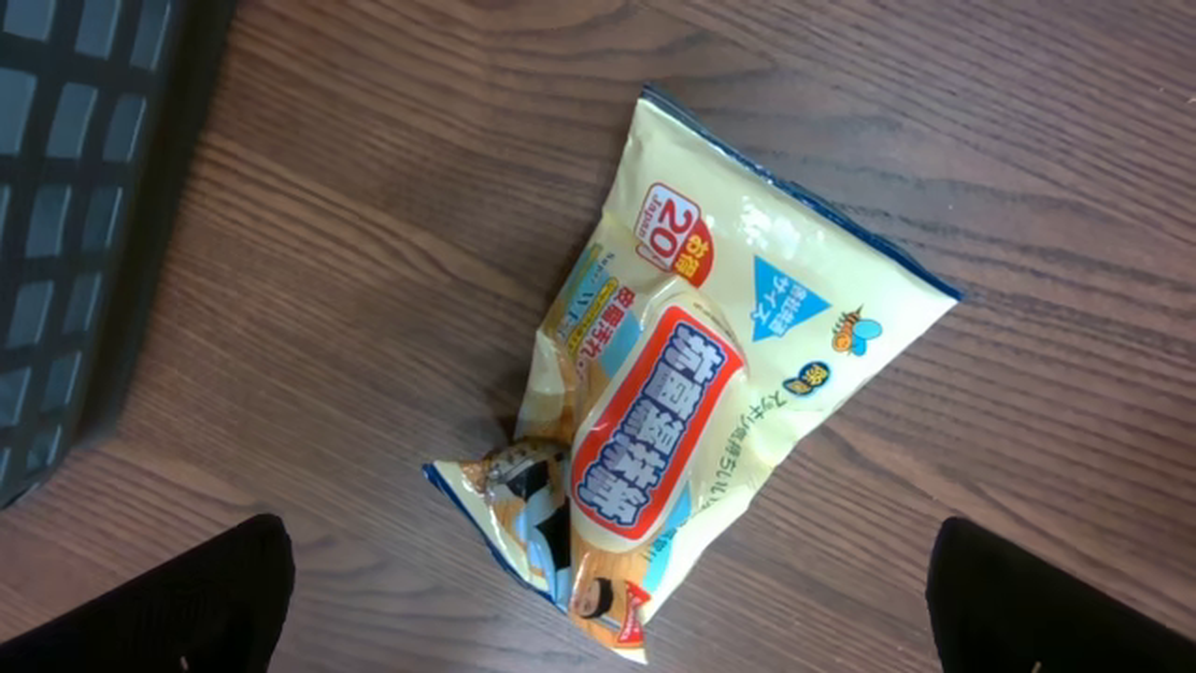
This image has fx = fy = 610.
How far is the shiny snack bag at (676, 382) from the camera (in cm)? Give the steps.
Physical size ≈ 18.2 cm
Edges: (540, 591), (803, 191)
Apparent size = √((803 - 540)² + (591 - 191)²) = 479 px
Depth = focal length × physical size / apparent size = 610 × 18.2 / 479 = 23.2 cm
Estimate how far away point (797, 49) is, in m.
0.239
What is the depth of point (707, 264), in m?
0.213
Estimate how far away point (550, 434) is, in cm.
25.3
